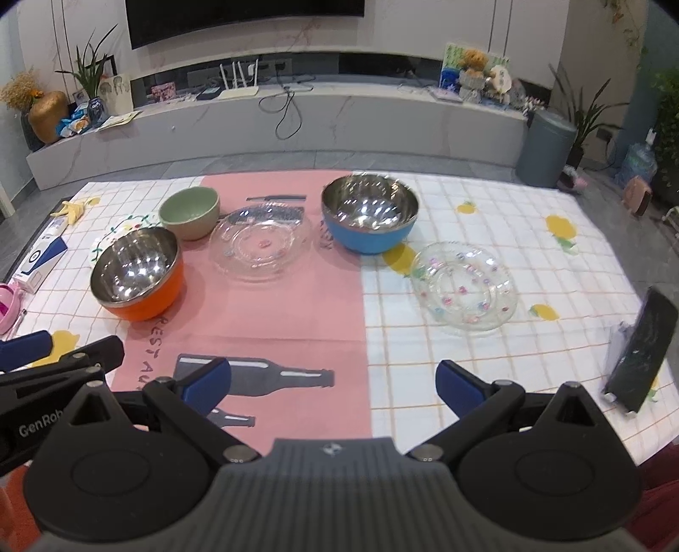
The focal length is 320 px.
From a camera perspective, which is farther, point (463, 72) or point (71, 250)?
point (463, 72)

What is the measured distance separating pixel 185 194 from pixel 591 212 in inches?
72.76

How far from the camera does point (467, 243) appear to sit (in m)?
0.45

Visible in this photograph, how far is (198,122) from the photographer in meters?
1.33

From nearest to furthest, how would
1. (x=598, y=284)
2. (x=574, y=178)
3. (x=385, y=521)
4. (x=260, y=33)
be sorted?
(x=385, y=521), (x=598, y=284), (x=260, y=33), (x=574, y=178)

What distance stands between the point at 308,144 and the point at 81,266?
126.3cm

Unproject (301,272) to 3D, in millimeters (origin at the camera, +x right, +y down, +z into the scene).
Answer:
(-43, -18, 408)

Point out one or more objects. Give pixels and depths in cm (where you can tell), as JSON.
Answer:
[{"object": "large clear glass plate", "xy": [261, 246]}, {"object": "small clear glass plate", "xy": [465, 291]}, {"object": "orange steel-lined bowl", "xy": [138, 272], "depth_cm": 35.6}, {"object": "blue steel-lined bowl", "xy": [369, 215], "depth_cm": 42.5}, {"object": "white painted plate", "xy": [108, 238]}, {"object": "green bowl", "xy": [191, 212]}]

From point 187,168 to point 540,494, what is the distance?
1.71 metres

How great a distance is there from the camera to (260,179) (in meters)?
0.56

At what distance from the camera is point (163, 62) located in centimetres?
123.8

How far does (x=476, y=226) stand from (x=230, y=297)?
389 mm

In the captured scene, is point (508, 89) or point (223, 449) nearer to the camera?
point (223, 449)

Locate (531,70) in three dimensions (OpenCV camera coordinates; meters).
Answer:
(1.124, -1.236, 1.240)

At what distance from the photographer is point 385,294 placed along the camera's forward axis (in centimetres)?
38.5

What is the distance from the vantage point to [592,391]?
0.28 m

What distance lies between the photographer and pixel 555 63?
3.821 feet

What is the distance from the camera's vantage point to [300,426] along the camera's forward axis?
280mm
